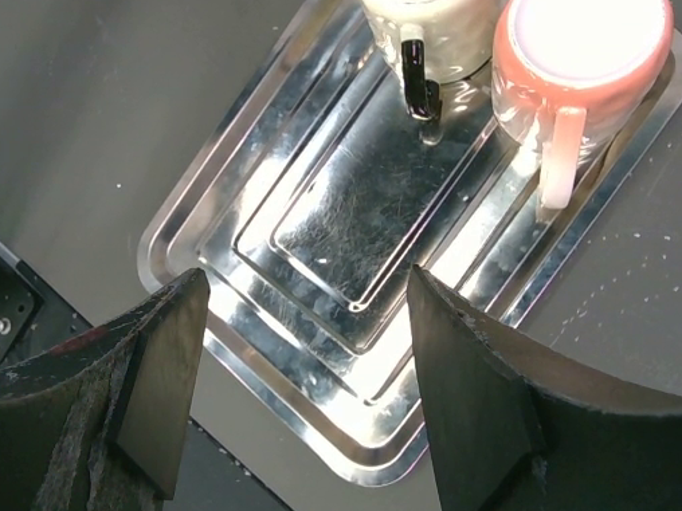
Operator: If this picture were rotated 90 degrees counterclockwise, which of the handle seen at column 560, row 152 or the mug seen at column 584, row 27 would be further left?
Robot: the mug
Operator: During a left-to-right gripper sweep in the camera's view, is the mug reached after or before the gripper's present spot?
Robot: after
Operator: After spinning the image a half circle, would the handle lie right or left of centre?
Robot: left
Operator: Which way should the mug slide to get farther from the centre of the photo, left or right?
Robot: right
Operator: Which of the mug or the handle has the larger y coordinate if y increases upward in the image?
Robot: the mug
